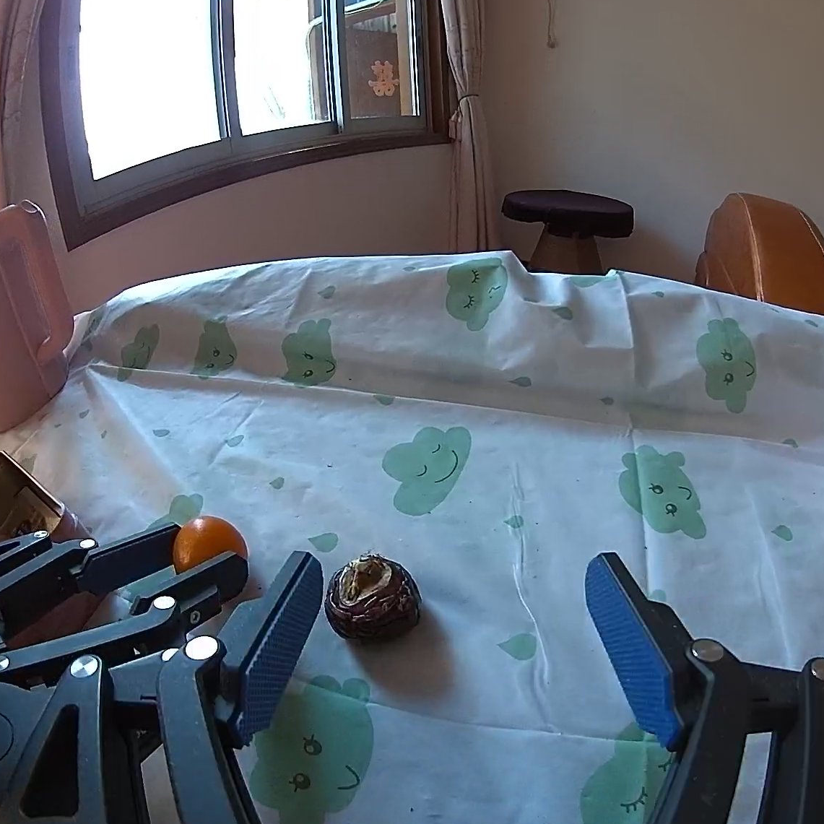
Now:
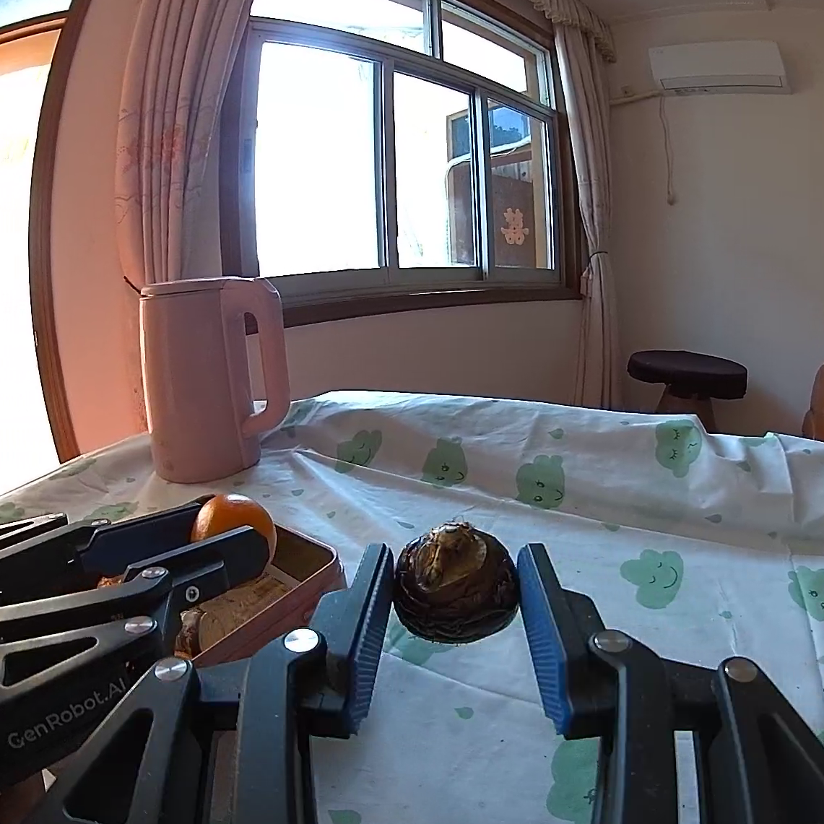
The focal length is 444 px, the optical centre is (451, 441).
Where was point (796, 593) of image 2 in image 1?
[630, 489]
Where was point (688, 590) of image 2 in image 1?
[469, 484]
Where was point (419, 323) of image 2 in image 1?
[268, 189]
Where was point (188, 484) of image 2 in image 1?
[3, 433]
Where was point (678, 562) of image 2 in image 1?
[465, 443]
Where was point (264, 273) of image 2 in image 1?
[98, 175]
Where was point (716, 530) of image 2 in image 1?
[527, 396]
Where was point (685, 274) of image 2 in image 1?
[566, 115]
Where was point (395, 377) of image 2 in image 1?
[247, 248]
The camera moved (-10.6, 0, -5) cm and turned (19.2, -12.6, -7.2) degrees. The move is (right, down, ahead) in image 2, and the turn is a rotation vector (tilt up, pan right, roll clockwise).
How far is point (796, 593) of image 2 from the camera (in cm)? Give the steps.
Same point in image 1: (630, 489)
Lens distortion: too large to triangulate
Estimated depth ~ 21.7 cm
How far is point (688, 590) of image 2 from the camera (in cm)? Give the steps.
Same point in image 1: (469, 484)
Lens distortion: too large to triangulate
Estimated depth ~ 24.7 cm
